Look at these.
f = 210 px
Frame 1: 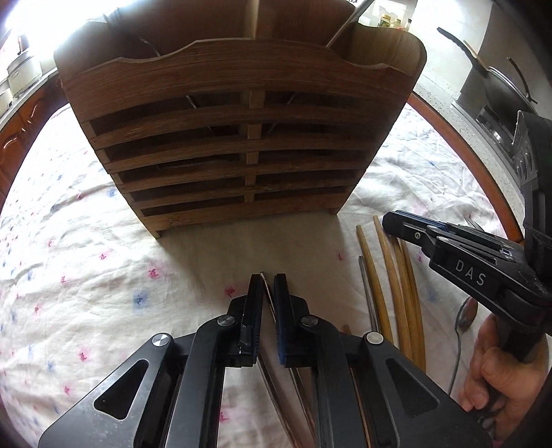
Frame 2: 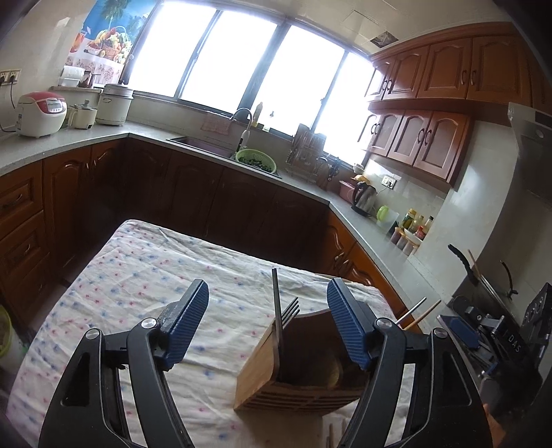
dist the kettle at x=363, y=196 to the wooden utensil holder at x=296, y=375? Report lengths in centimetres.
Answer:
about 146.8 cm
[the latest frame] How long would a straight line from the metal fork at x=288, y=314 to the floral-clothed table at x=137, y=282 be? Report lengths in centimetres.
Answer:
about 27.3 cm
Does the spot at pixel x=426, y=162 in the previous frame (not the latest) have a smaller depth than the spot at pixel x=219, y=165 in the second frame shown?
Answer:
yes
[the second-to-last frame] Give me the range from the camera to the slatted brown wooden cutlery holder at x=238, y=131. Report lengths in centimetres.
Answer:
about 8.2 cm
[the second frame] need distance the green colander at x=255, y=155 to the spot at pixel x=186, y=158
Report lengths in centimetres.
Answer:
about 54.5 cm
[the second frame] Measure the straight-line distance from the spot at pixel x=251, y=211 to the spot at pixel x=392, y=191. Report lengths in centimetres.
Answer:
about 115.7 cm
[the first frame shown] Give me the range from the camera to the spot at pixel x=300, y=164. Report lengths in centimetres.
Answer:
about 10.5 cm
